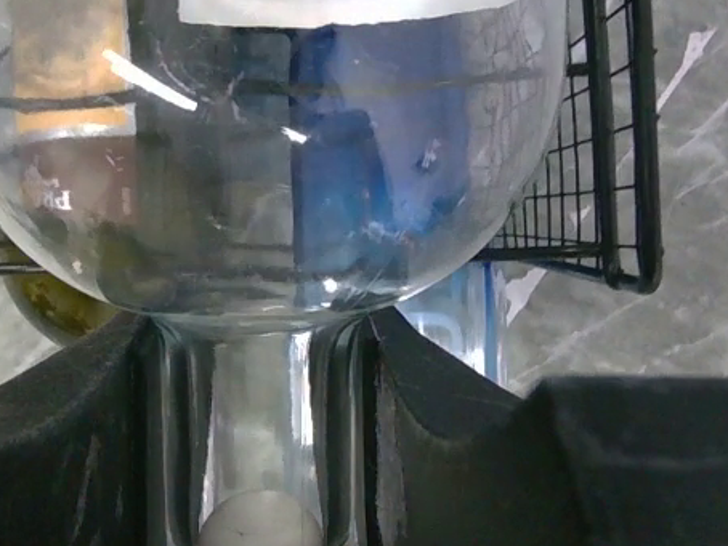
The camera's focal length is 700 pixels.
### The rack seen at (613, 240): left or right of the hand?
Right.

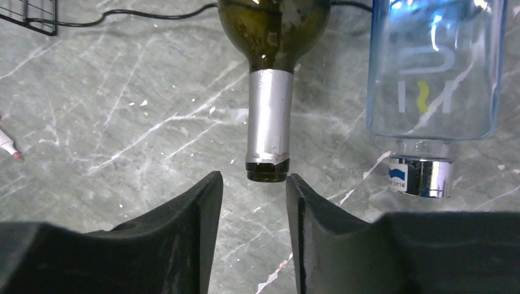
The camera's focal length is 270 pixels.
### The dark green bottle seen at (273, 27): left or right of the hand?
Right.

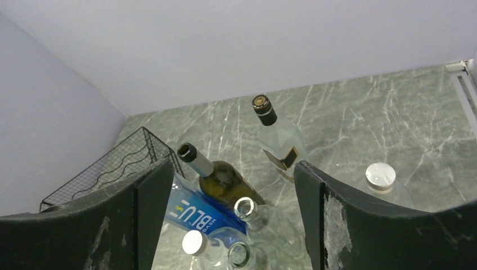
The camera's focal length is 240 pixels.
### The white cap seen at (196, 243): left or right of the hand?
Left.

